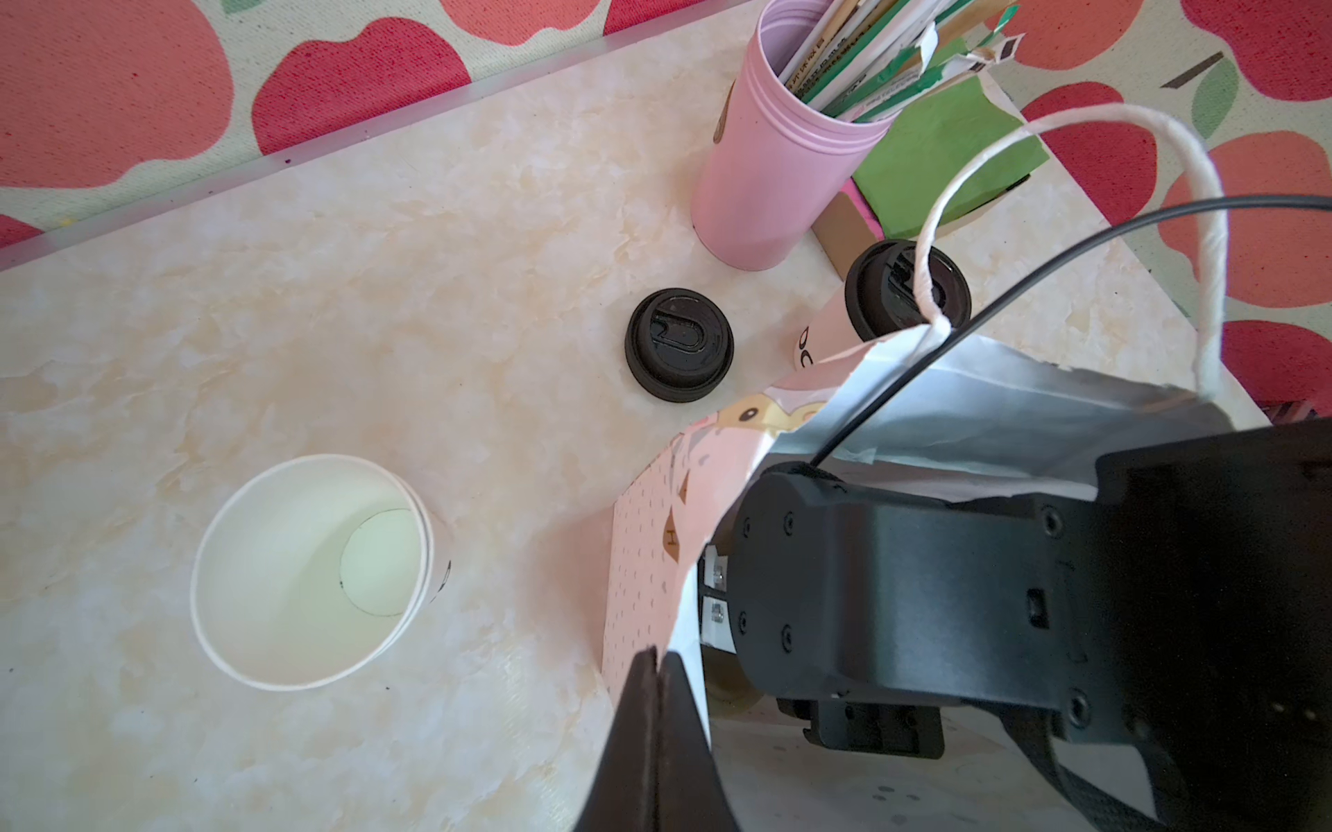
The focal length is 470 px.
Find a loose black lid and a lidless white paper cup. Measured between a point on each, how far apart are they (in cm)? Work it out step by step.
Loose black lid: at (678, 345), depth ≈ 36.7 cm
Lidless white paper cup: at (310, 569), depth ≈ 25.7 cm
Gap in the image plane ≈ 24.5 cm
Depth gap = 36.7 − 25.7 = 11.0 cm
Total distance = √(gap in the image plane² + depth gap²) = √(24.5² + 11.0²) = 26.9 cm
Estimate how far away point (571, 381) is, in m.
0.370
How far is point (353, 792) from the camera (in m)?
0.279
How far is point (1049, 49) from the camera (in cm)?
57.2
